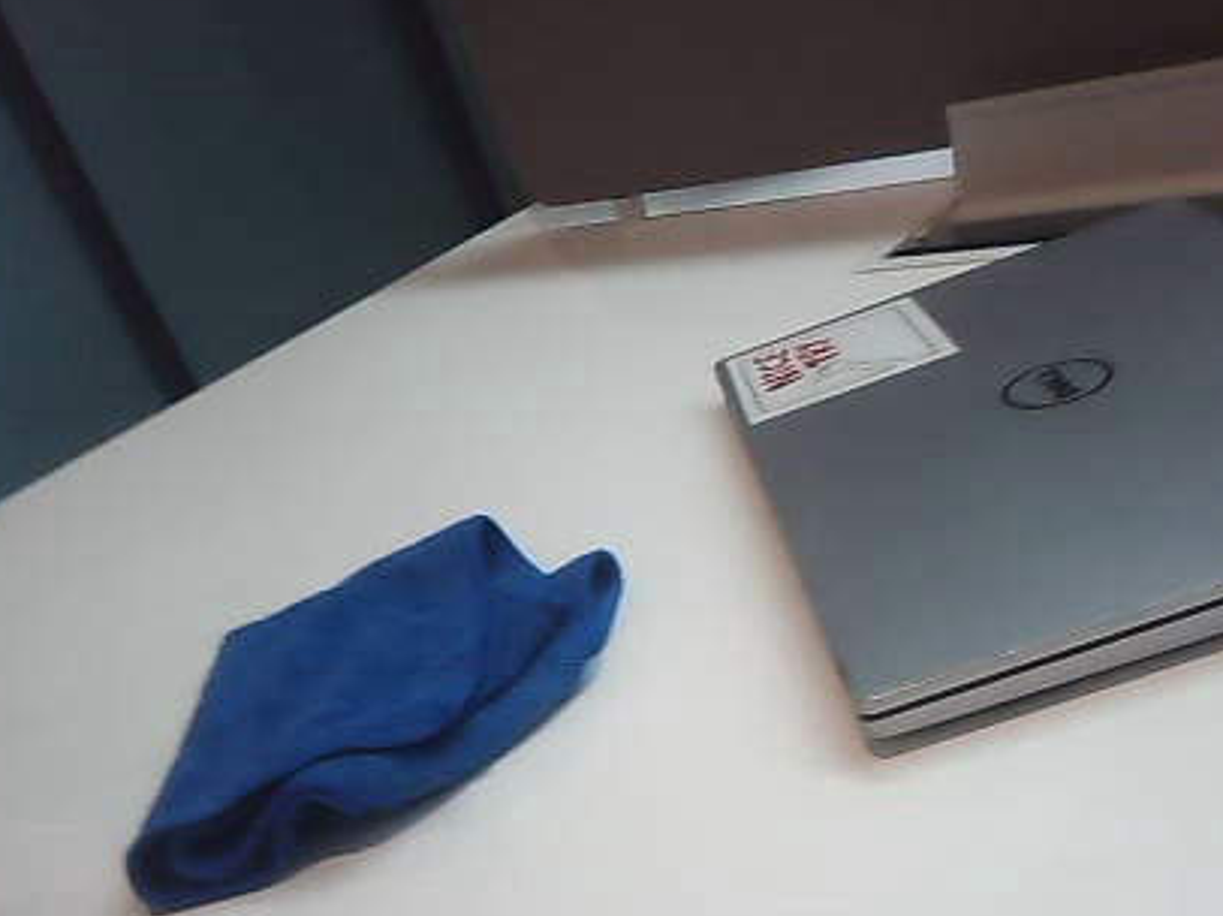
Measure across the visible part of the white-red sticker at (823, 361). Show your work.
Actual span ≈ 9.0 cm
Endpoints: (739, 391), (935, 322)
Span in the image = √((935 - 739)² + (391 - 322)²) = 208 px
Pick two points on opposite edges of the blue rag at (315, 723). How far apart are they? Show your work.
Actual span ≈ 17.7 cm
Endpoints: (152, 810), (616, 565)
Span in the image = √((616 - 152)² + (810 - 565)²) = 525 px
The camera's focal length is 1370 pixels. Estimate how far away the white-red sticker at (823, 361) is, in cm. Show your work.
Distance = focal length × actual span / span in the image = 1370 × 9.0 / 208 = 59.3 cm
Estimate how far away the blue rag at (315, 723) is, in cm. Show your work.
Distance = focal length × actual span / span in the image = 1370 × 17.7 / 525 = 46.2 cm
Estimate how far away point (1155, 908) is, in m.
0.300
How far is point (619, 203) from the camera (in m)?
1.062
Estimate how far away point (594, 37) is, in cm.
96.0
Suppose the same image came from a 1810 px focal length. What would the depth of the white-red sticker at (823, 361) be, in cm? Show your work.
Distance = focal length × actual span / span in the image = 1810 × 9.0 / 208 = 78.3 cm
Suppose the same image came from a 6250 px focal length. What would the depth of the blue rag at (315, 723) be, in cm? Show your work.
Distance = focal length × actual span / span in the image = 6250 × 17.7 / 525 = 210.7 cm
